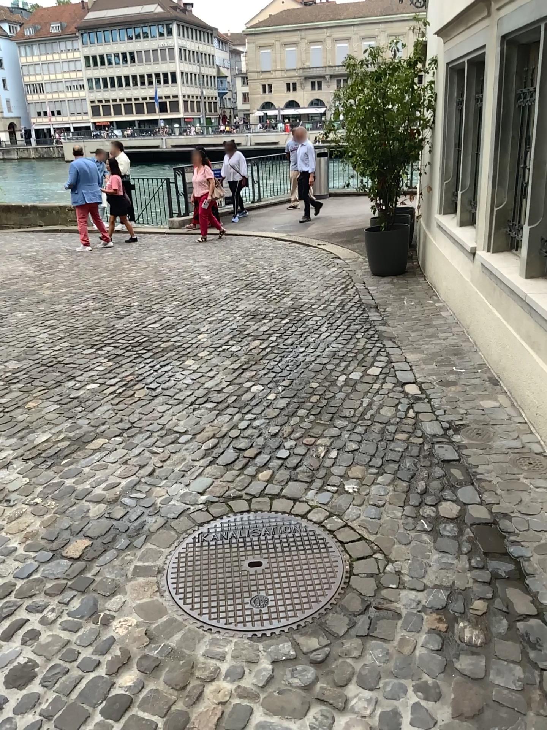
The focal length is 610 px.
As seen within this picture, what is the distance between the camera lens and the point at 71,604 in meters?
2.19

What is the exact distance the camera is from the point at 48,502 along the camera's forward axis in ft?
9.37

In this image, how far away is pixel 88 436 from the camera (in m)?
3.51

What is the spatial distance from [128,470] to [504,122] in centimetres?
340

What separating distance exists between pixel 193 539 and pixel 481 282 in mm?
2945

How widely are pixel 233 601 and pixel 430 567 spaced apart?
763mm

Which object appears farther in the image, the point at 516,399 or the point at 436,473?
the point at 516,399

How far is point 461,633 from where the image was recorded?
6.62 feet

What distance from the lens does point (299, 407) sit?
3826 mm

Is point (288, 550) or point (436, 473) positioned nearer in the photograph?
point (288, 550)

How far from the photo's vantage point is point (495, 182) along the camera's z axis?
14.4ft

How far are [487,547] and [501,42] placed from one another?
3.41m

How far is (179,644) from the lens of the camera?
201 cm

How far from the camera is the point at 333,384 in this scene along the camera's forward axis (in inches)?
164

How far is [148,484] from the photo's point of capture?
2.99m

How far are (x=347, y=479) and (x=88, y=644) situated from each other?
1427mm

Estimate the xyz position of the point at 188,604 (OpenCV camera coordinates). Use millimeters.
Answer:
(-304, 892, 2184)

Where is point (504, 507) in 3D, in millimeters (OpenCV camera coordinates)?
(1032, 669, 2693)

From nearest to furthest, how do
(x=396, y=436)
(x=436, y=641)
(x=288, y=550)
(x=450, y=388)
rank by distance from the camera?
(x=436, y=641), (x=288, y=550), (x=396, y=436), (x=450, y=388)

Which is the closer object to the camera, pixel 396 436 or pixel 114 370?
pixel 396 436

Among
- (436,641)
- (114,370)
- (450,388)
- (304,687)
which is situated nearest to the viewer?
(304,687)

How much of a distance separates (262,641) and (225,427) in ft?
5.51

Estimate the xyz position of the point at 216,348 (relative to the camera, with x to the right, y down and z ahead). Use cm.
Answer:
(-46, -7, 497)
